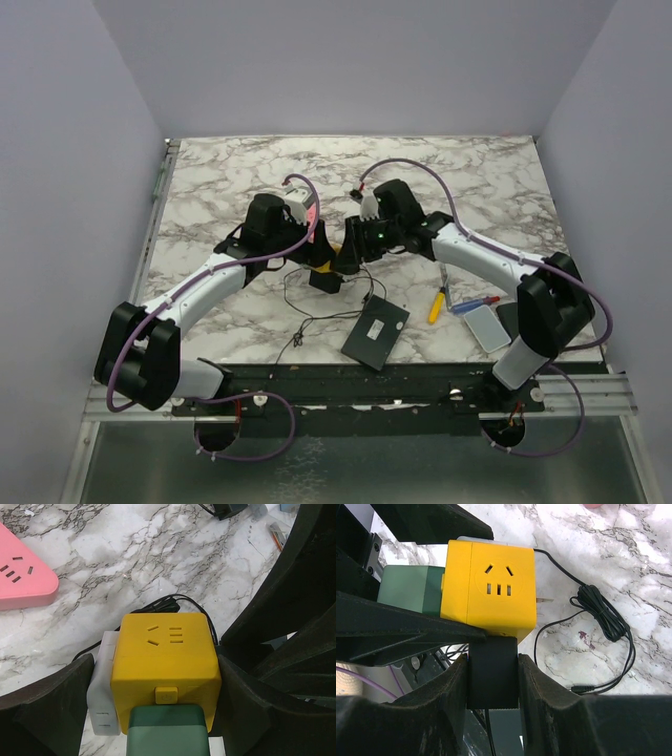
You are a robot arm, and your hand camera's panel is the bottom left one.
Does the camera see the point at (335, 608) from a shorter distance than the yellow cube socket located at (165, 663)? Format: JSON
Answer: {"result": true}
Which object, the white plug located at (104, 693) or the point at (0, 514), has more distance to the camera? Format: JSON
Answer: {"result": "point at (0, 514)"}
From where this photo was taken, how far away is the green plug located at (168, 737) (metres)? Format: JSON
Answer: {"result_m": 0.112}
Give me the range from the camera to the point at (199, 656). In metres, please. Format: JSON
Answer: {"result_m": 0.130}
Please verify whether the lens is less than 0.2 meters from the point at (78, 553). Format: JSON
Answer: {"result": false}
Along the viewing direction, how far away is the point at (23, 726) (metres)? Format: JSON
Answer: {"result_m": 0.070}
